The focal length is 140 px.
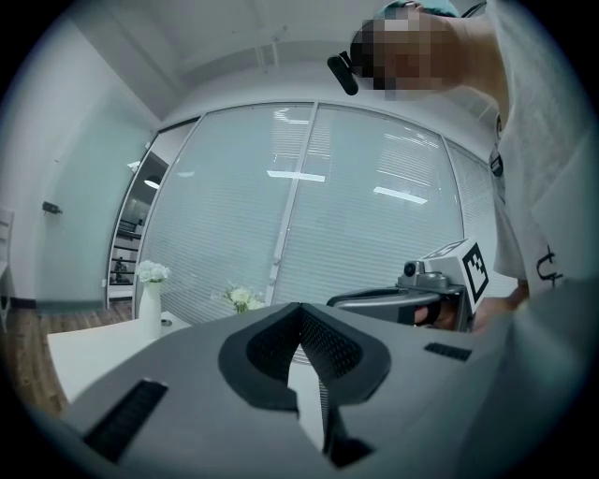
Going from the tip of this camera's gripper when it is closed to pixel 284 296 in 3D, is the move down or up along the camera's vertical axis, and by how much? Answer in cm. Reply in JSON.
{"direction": "down", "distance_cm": 21.1}

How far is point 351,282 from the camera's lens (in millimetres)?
597

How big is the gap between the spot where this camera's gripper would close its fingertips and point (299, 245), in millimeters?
539

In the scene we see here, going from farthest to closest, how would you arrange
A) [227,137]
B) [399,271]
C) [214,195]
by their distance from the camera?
[227,137] > [214,195] > [399,271]

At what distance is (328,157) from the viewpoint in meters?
0.732

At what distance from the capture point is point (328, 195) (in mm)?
685

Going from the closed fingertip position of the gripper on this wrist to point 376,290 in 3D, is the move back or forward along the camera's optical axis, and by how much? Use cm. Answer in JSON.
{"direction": "forward", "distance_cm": 5.2}

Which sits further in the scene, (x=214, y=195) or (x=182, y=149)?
(x=182, y=149)

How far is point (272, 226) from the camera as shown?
26.58 inches

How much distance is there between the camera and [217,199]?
73.8 cm

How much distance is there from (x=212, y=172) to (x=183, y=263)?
595 millimetres

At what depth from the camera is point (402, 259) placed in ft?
1.940

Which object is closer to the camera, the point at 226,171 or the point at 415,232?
the point at 415,232

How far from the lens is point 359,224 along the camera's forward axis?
64.4 centimetres

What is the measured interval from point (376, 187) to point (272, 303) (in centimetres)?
78.2

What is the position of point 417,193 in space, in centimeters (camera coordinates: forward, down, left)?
(64.6, -25.6, -67.5)

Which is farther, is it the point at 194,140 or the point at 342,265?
the point at 194,140

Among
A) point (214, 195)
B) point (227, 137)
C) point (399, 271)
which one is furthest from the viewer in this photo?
point (227, 137)

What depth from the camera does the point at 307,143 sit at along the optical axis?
763 mm

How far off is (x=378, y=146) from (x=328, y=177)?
42.4 cm

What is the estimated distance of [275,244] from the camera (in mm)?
656

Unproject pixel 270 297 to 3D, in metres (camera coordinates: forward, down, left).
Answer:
(0.601, 0.272, 0.134)

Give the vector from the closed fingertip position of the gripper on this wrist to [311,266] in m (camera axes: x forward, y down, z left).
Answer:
(0.516, 0.074, -0.044)

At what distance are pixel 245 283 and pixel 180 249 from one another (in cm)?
49.0

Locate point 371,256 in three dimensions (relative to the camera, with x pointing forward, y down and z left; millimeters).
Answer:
(610, 88, -332)

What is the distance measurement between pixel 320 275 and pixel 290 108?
1197 millimetres

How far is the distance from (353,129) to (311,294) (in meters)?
1.034
